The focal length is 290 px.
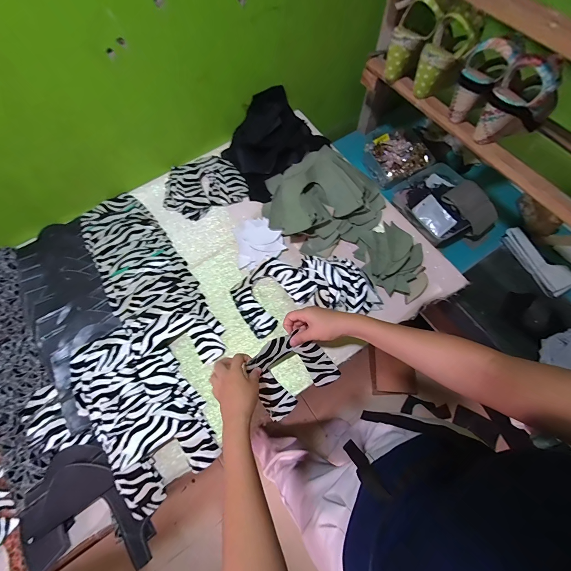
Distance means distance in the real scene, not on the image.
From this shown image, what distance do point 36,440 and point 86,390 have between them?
0.108 m

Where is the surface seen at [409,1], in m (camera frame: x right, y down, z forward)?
(0.252, -0.575, 0.581)

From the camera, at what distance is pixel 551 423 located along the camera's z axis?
0.266m

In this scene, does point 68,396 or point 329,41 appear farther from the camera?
point 329,41

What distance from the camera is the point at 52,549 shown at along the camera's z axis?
0.437m

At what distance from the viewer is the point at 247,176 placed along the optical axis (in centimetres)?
70.0

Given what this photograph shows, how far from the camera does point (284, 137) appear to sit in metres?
0.686

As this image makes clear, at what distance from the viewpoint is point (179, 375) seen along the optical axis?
0.536 metres

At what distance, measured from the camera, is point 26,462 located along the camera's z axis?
18.76 inches

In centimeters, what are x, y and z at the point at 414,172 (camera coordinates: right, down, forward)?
(36.8, -32.0, 81.4)

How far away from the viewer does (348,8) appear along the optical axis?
688mm

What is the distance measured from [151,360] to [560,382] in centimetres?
57.3

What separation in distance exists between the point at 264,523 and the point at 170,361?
12.53 inches

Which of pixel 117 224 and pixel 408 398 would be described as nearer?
pixel 117 224

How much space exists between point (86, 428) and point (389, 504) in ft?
1.607

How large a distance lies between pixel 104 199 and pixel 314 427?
1087mm

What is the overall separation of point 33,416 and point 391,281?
2.308ft

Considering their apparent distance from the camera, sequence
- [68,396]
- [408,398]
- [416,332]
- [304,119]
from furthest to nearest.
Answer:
[408,398]
[304,119]
[68,396]
[416,332]

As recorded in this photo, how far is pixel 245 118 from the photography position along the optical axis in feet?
2.335

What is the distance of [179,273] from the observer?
2.015 ft

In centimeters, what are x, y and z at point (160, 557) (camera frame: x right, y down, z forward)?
(-44.8, 98.0, 103.0)

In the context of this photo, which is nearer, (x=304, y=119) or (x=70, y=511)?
(x=70, y=511)

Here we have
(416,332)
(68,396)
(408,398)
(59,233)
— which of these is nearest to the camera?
(416,332)
